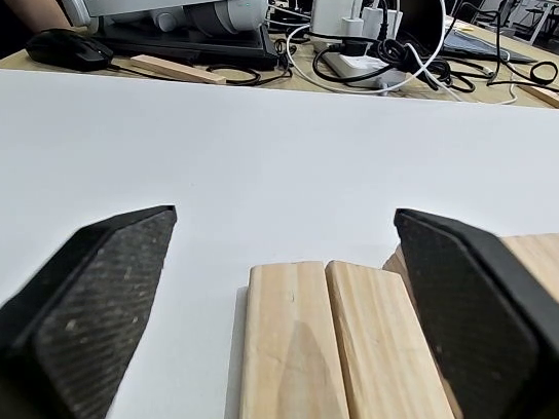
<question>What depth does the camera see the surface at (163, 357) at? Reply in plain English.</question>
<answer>Its depth is about 13.1 centimeters.</answer>
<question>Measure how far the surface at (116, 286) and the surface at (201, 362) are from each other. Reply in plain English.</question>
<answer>It comes to 7.9 centimeters.</answer>
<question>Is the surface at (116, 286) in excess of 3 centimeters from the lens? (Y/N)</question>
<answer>Y</answer>
